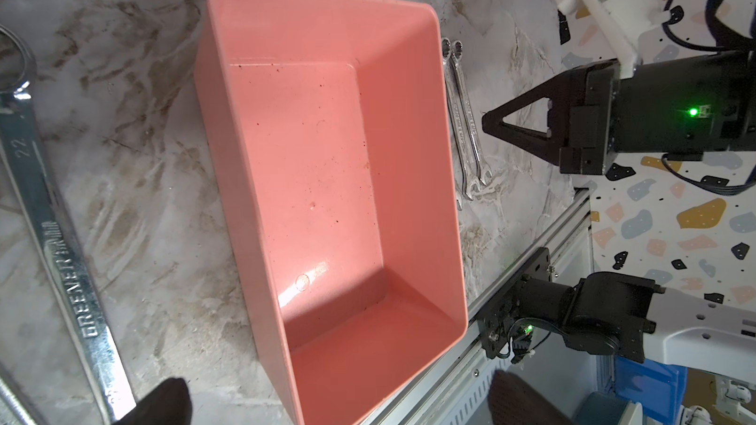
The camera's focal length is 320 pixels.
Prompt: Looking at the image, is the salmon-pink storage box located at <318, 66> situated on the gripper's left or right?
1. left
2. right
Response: 1

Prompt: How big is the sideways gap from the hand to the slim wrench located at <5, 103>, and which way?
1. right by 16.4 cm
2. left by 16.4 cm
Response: 2

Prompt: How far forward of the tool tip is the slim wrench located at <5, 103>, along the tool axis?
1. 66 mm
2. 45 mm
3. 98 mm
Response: 3

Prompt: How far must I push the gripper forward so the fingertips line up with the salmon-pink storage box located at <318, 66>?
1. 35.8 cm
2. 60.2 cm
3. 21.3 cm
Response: 3

